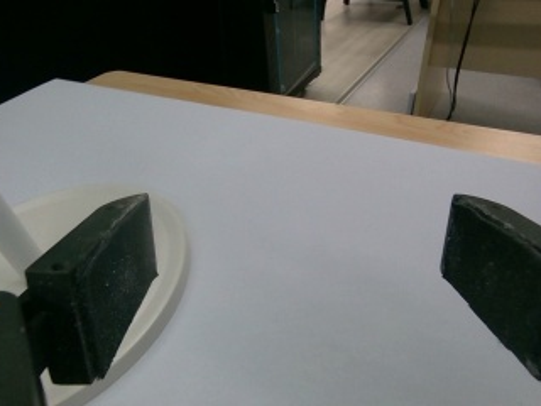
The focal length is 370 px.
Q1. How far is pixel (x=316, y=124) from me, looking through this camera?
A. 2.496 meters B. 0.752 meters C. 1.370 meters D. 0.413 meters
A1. D.

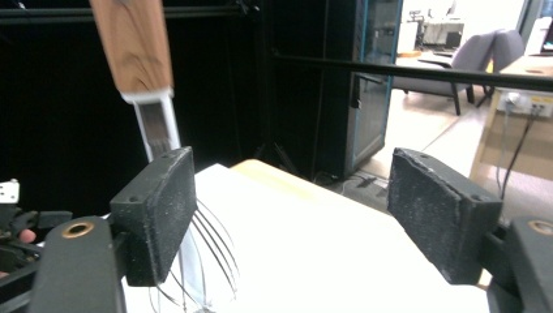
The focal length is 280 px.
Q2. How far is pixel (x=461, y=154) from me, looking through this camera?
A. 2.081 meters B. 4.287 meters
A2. A.

